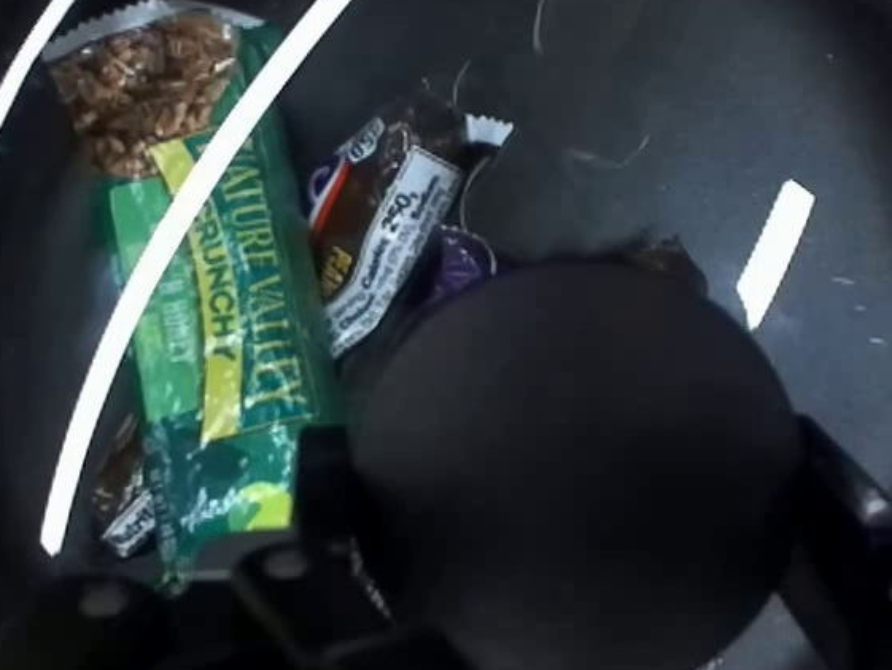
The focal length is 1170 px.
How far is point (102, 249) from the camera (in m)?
0.263
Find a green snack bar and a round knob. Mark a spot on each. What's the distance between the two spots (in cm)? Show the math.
Green snack bar: pixel (231, 276), depth ≈ 23.2 cm
Round knob: pixel (571, 475), depth ≈ 14.6 cm
Difference across the image ≈ 6.0 cm
Depth difference = 23.2 - 14.6 = 8.6 cm
Straight-line distance = √(difference across the image² + depth difference²) = √(6.0² + 8.6²) = 10.5 cm
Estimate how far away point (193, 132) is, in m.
0.243
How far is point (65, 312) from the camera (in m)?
0.265
